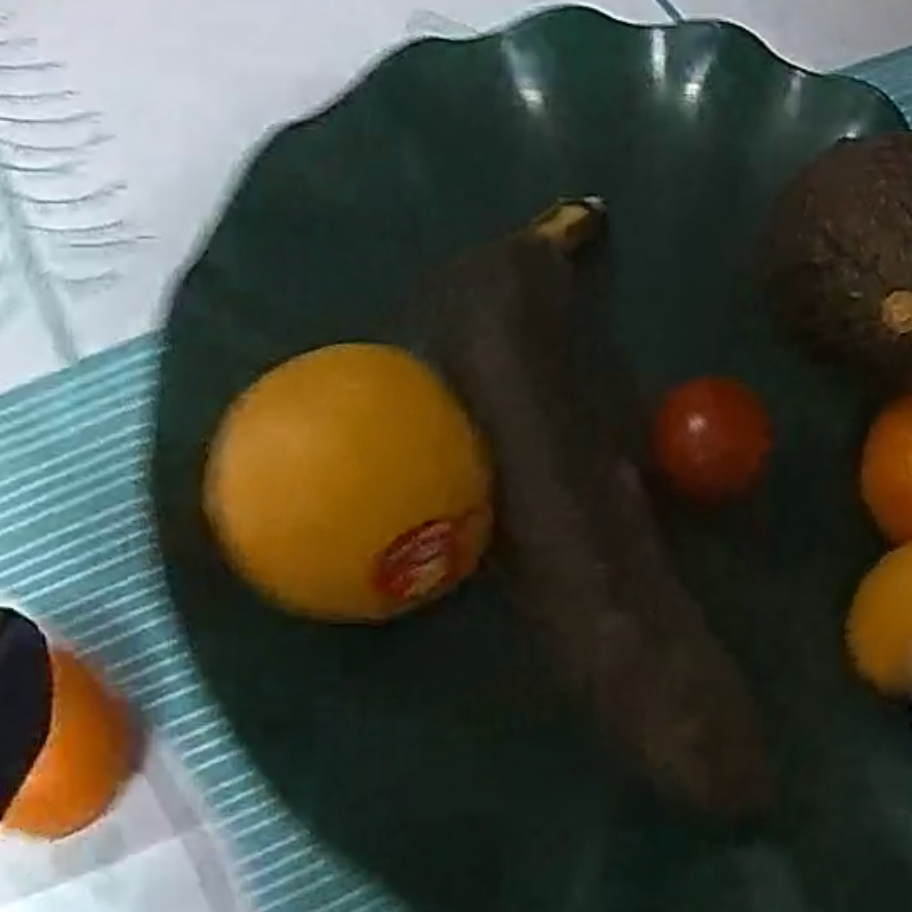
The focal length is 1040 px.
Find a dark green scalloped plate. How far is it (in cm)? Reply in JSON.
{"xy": [842, 842], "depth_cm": 19.1}
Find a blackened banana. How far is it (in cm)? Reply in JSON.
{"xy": [595, 514], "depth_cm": 19.6}
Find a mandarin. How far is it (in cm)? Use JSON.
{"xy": [81, 746], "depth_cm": 17.0}
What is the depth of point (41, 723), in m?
0.10
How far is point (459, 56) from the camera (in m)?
0.26
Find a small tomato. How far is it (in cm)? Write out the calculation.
Position in the image: (712, 437)
Endpoints: (712, 378), (712, 504)
Size in pixels = 504 - 378 = 126 px
Physical size: about 2.7 cm
Distance from the camera = focal length * physical size / size in pixels = 1040 * 2.7 / 126 = 22.3 cm
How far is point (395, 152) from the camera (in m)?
0.25
